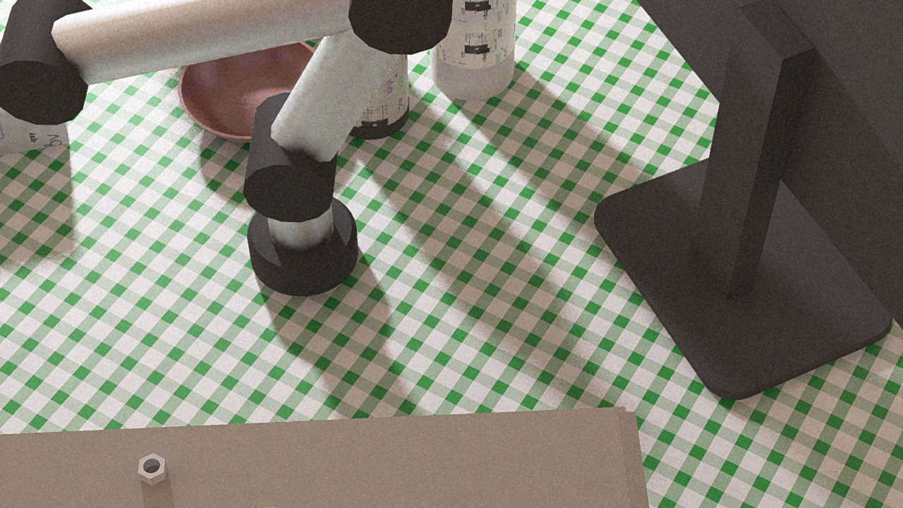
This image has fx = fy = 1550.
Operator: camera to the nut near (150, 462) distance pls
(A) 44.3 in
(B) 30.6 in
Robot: B
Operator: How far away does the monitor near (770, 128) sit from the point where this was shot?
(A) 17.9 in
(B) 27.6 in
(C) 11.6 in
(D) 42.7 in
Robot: D
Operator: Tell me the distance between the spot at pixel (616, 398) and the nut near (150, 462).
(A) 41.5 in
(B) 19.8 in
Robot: B
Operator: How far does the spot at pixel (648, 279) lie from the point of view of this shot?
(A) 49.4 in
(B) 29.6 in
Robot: A
